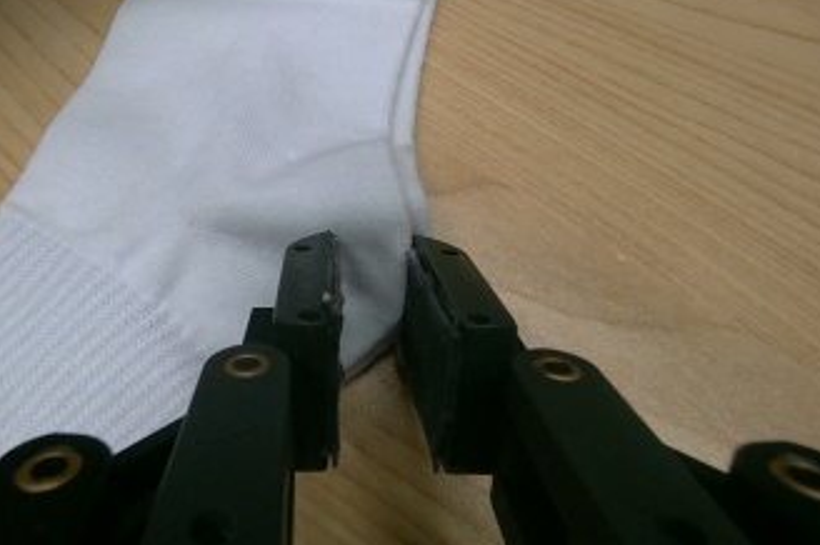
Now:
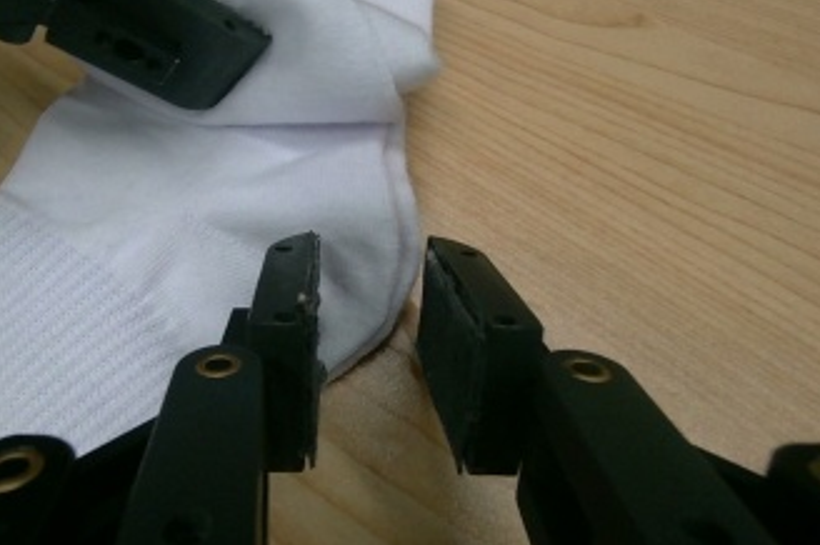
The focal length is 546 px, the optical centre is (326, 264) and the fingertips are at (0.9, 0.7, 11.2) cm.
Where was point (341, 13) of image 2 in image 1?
out of view
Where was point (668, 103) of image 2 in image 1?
[647, 23]
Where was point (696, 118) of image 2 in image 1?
[673, 38]
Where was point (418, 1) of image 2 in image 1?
out of view
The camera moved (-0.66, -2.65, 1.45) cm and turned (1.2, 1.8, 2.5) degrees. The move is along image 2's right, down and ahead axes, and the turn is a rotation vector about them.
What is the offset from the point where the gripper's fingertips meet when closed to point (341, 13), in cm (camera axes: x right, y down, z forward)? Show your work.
Same point in image 1: out of view, so can't triangulate
Estimated depth ~ 10.8 cm
Right of the camera = (x - centre x) * depth / focal length = (341 - 326) * 10.8 / 546 = 0.3 cm
Down from the camera = (y - centre y) * depth / focal length = (13 - 264) * 10.8 / 546 = -5.0 cm
Offset = (right, down, depth) - fingertips = (0.3, -5.0, 10.8) - (0.9, 0.7, 11.2) = (-0.6, -5.7, -0.4) cm
Between the fingers? no
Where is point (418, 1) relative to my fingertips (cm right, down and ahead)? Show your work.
Same point in image 1: out of view, so can't triangulate
Estimated depth ~ 13.8 cm
Right of the camera = (x - centre x) * depth / focal length = (418 - 326) * 13.8 / 546 = 2.3 cm
Down from the camera = (y - centre y) * depth / focal length = (1 - 264) * 13.8 / 546 = -6.6 cm
Offset = (right, down, depth) - fingertips = (2.3, -6.6, 13.8) - (0.9, 0.7, 11.2) = (1.4, -7.3, 2.6) cm
Between the fingers? no
